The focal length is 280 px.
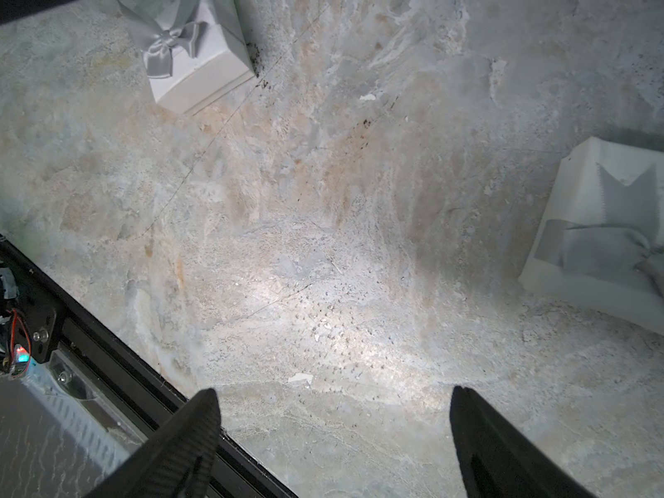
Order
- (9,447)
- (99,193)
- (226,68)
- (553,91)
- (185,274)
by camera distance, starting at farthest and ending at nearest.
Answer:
1. (9,447)
2. (99,193)
3. (185,274)
4. (226,68)
5. (553,91)

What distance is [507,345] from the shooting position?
0.584ft

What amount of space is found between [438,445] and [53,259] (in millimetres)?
416

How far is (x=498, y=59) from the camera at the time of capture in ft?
0.572

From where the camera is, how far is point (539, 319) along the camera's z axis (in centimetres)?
17.2

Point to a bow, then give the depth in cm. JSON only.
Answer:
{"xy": [613, 242], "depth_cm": 12.7}

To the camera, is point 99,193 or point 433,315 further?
point 99,193

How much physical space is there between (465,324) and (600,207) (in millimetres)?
92

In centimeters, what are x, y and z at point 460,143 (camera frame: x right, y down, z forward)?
(8.3, -6.4, 18.2)

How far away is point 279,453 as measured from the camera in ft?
0.752

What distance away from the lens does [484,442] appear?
0.248 feet

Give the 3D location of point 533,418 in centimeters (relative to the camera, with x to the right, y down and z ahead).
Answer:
(12.4, 9.8, 17.5)

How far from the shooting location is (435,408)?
0.630 feet

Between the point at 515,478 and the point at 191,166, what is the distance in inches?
10.78

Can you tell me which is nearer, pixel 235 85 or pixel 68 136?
pixel 235 85

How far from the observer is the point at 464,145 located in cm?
18.1

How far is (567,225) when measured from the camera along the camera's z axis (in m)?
0.133

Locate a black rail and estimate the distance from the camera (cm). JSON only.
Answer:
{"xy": [118, 345], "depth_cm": 28.1}

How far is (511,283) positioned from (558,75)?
0.118 meters
